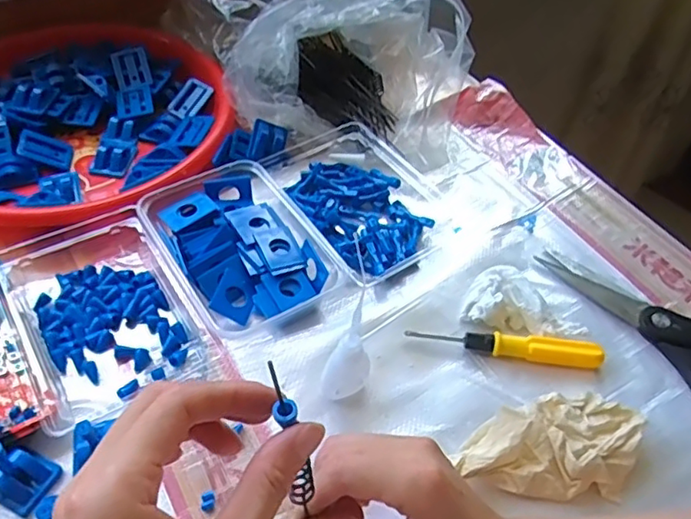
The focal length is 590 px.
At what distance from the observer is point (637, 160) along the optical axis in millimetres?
1606

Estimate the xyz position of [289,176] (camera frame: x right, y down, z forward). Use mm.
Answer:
(-53, -79, 559)

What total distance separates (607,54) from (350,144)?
39.81 inches

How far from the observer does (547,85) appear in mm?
1397

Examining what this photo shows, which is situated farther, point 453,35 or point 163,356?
point 453,35

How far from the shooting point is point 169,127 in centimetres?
59.3

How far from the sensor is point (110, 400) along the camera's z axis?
41.1 cm

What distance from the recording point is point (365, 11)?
1.927ft

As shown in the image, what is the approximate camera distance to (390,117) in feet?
1.95

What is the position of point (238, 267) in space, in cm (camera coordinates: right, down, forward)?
(-8.6, 0.7, 47.3)

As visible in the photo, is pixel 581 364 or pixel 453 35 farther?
pixel 453 35

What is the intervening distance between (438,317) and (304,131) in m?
0.25

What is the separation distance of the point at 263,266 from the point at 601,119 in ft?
4.16

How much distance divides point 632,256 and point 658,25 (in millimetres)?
1002

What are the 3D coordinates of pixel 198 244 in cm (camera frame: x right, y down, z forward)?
(-11.9, -1.2, 47.5)

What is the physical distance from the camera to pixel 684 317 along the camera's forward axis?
1.539 feet

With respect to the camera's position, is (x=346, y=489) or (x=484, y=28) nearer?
(x=346, y=489)

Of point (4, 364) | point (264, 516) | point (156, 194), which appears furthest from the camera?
point (156, 194)

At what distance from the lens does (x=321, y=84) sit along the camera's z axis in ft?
2.07

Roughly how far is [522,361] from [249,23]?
41.8cm

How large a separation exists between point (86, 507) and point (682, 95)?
5.257ft

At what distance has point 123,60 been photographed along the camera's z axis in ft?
2.06

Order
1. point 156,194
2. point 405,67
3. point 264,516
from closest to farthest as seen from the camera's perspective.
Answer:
point 264,516
point 156,194
point 405,67
